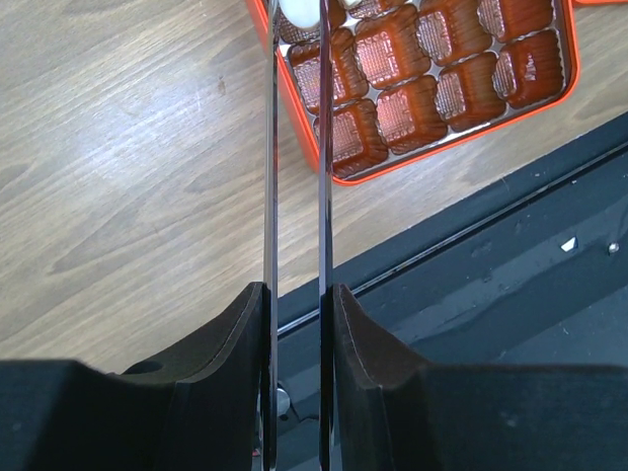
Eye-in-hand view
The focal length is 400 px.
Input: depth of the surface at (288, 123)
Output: 29.5 cm
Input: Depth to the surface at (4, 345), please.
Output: 30.8 cm
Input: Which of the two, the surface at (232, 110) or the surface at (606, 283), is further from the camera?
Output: the surface at (606, 283)
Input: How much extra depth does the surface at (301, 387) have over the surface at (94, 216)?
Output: 6.0 cm
